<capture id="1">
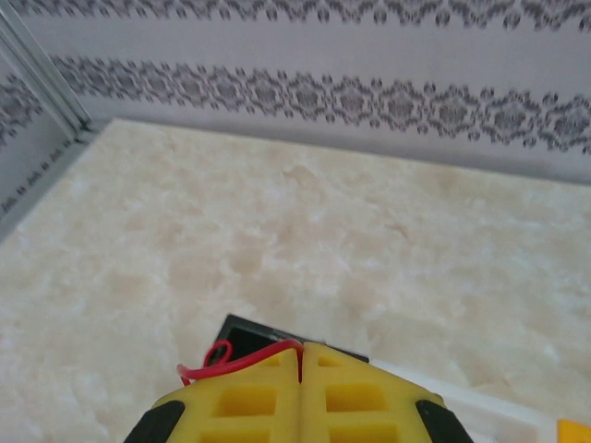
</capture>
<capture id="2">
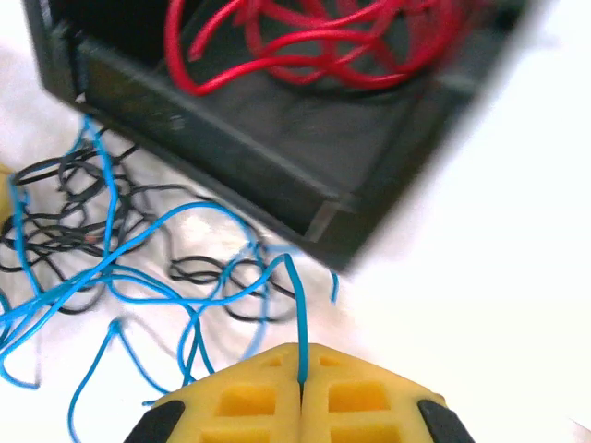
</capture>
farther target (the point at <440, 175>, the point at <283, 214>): the point at <440, 175>
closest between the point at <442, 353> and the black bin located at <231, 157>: the black bin located at <231, 157>
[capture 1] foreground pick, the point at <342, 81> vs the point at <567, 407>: the point at <567, 407>
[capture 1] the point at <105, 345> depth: 386 mm
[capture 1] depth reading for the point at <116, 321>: 401 mm
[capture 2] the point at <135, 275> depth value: 142 mm
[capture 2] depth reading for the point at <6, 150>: 151 mm
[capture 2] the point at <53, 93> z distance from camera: 119 mm
